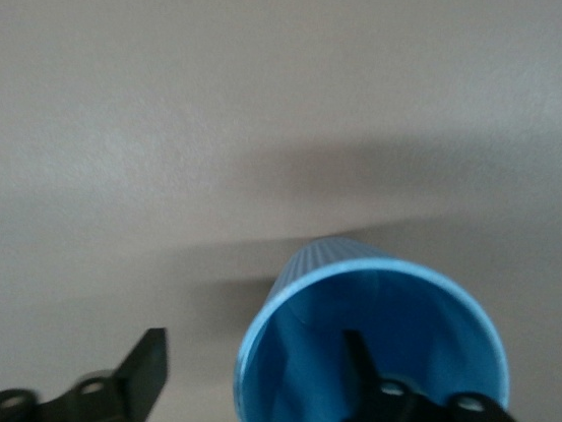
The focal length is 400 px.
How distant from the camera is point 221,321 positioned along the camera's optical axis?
0.737 feet

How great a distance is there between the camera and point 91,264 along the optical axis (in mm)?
220

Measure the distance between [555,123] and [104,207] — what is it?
251mm

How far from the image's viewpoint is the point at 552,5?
0.206 m

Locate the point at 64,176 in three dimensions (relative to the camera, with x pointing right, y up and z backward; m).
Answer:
(-0.118, 0.019, -0.213)

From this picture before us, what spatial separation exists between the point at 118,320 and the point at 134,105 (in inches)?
4.77

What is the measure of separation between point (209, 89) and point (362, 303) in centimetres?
14.3

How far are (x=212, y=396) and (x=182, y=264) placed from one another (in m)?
0.081

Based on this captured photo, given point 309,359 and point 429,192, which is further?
point 429,192

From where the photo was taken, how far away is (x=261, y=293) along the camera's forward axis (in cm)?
22.2

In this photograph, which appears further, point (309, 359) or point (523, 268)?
point (523, 268)

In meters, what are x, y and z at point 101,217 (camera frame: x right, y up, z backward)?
(-0.100, -0.003, -0.216)

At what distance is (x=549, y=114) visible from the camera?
0.697 feet

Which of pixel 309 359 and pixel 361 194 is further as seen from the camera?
pixel 361 194

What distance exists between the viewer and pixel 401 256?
221 millimetres

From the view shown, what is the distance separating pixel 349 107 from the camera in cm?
21.1

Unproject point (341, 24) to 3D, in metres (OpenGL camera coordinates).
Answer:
(0.032, 0.097, -0.206)

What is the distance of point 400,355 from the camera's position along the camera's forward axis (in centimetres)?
18.5

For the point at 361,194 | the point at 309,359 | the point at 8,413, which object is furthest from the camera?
the point at 361,194

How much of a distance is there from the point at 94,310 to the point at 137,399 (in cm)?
11.7

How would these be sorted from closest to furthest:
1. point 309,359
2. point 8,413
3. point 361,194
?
point 8,413 < point 309,359 < point 361,194

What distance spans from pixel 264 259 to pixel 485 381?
0.399 feet

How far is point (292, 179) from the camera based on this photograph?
21.5 centimetres
